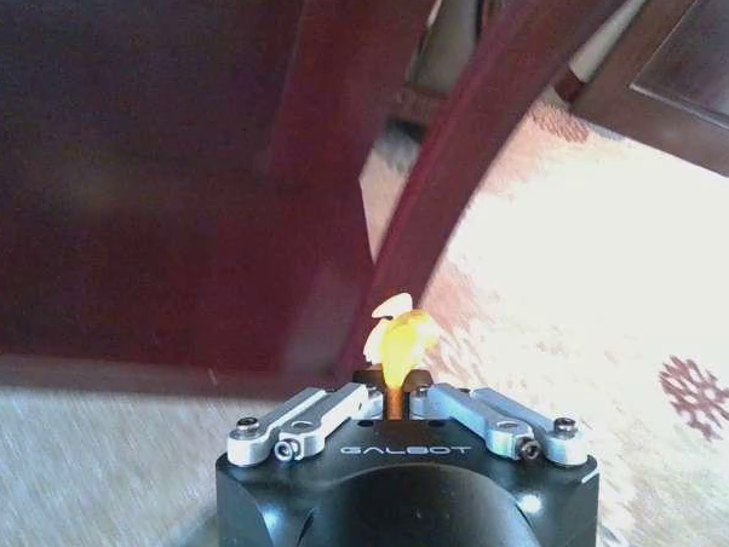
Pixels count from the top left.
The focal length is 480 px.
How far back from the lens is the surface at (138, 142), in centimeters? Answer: ~68.1 centimeters
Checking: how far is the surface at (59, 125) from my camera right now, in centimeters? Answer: ~63.8 centimeters
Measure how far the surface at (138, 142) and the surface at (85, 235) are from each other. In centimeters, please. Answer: ~17.5 centimeters
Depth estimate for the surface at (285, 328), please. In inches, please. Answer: ~24.2 inches
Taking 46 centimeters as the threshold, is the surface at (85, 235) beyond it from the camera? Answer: yes
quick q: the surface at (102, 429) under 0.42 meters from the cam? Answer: no
